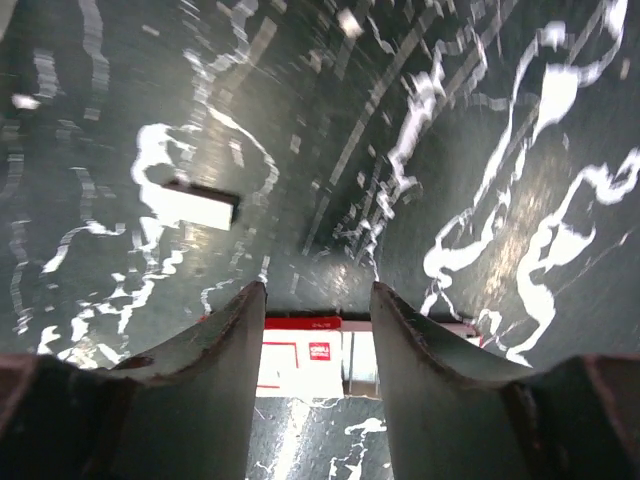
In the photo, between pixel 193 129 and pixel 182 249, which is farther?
pixel 182 249

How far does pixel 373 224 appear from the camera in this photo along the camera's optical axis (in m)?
0.168

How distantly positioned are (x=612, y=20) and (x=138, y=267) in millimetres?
214

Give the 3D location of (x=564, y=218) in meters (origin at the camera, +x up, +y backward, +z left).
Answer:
(0.011, -0.159, -0.099)

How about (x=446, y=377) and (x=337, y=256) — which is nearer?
(x=446, y=377)

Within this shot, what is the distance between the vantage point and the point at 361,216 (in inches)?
6.57

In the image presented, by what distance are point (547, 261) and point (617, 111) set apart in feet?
0.205

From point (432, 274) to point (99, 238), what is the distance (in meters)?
0.154

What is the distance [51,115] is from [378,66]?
13.7 centimetres

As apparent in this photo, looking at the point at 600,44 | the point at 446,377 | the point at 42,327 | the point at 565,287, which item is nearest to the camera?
the point at 446,377

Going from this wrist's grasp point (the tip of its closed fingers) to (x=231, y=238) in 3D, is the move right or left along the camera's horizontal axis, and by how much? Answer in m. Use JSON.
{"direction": "left", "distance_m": 0.040}

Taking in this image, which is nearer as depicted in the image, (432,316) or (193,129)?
(193,129)

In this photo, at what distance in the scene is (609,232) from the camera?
6.29 inches

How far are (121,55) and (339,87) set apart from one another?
0.284ft

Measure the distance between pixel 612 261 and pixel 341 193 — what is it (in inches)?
4.66

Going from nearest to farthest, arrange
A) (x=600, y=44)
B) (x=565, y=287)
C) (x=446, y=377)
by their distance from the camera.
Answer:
(x=446, y=377) → (x=600, y=44) → (x=565, y=287)

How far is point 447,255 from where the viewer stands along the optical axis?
0.170 m

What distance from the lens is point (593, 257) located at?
16.4cm

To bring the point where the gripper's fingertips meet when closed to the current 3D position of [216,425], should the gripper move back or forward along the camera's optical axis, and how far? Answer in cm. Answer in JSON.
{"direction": "back", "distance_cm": 6.8}

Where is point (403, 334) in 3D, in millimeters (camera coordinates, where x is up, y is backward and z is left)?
(-22, -94, -19)

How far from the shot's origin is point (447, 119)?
5.90 inches

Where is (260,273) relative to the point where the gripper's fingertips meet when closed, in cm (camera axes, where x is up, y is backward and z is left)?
(0.6, -3.2, 2.7)

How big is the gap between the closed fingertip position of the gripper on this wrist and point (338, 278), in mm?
30

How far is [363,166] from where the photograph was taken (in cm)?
15.9

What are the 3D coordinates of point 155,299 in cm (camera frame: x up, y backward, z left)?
(-2.7, -19.1, 8.3)

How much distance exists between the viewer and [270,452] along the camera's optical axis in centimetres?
22.2

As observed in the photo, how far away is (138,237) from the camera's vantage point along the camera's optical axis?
0.590ft
